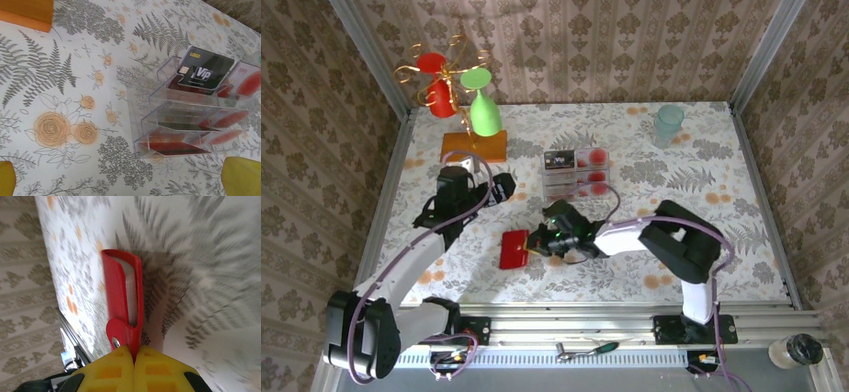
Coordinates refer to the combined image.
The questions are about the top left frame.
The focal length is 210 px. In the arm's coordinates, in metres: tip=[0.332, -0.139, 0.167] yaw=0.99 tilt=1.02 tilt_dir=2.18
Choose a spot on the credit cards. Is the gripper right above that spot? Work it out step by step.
Credit cards: at (205, 71)
Where the gripper would land: (42, 185)
Gap right in the picture ≈ 0.160 m
Gap up in the picture ≈ 0.128 m
Picture right, in the arm's axes = (cos(yaw), sin(yaw)) = (cos(0.99), sin(0.99)) = (0.549, 0.836)
Picture up, in the arm's axes = (-sin(yaw), cos(yaw)) = (-0.836, 0.549)
Move = gap right × picture right + gap up × picture up = 0.160 × (0.549, 0.836) + 0.128 × (-0.836, 0.549) = (-0.019, 0.204) m
New position = tip + move = (0.332, -0.139) + (-0.019, 0.204) = (0.313, 0.065) m
Length of the move = √((-0.019)² + 0.204²) = 0.205 m
Lined up (within 0.02 m)? 0.205 ≥ 0.02, so no
